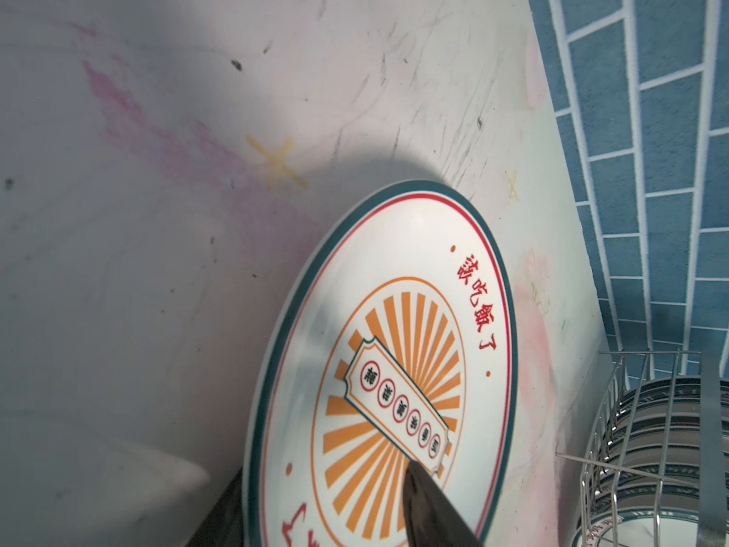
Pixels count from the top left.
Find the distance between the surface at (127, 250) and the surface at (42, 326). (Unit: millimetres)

22 millimetres

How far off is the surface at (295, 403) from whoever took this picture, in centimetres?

9.2 centimetres

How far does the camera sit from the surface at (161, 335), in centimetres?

7.3 centimetres

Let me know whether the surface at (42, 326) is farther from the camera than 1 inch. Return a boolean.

true

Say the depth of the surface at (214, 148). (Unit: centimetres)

8.5 centimetres

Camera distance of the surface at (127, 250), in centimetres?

6.9 centimetres

